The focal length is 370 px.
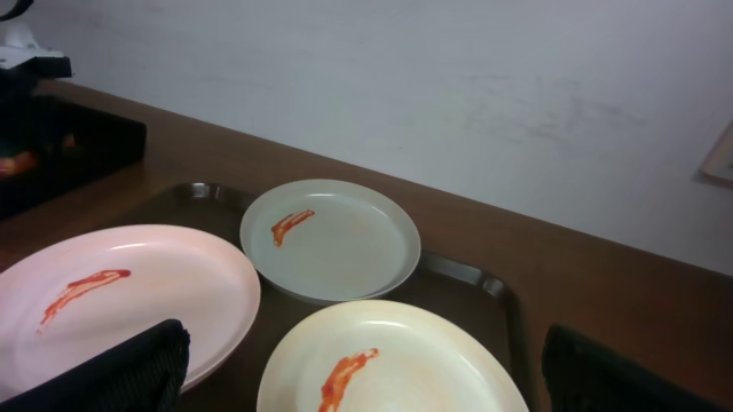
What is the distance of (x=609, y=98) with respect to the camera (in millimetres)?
517

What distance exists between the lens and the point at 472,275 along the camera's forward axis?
1.337 ft

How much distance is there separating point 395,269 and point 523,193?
317 mm

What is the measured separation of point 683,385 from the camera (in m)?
0.350

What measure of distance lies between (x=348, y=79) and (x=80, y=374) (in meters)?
0.571

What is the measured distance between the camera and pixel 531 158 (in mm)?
573

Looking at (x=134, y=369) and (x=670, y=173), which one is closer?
(x=134, y=369)

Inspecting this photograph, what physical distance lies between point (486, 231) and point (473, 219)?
0.034 m

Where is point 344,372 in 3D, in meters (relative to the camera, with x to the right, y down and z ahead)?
(-0.014, 0.128, 0.282)

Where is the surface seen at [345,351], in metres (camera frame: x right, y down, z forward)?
(-0.014, 0.117, 0.295)

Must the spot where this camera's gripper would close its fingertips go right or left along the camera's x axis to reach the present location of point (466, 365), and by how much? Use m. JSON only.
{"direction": "right", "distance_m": 0.083}

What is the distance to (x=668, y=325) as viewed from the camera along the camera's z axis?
427 mm

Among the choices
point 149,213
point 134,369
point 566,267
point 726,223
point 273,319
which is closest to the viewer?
point 134,369

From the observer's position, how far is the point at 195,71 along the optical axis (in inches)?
25.30

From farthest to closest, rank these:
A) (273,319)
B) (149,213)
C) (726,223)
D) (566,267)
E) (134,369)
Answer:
(726,223), (566,267), (149,213), (273,319), (134,369)

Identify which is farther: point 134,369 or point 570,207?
point 570,207

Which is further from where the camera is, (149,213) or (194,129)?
(194,129)

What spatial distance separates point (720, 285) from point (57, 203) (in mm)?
872

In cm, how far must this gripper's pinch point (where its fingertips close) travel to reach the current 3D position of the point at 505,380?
23.6

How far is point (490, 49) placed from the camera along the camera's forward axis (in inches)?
20.69

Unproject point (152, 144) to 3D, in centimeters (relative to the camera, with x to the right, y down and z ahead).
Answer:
(-31.6, -9.0, 55.5)

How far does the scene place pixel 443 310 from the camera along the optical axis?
0.366 m

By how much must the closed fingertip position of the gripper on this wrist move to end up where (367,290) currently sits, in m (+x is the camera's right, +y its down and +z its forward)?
(0.004, 0.049, 0.270)

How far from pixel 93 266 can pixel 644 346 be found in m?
0.541

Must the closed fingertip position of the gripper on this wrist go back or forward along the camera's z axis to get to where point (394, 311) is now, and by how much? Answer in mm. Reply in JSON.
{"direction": "forward", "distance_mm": 226}

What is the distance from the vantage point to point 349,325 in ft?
1.012

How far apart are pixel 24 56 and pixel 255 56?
294mm
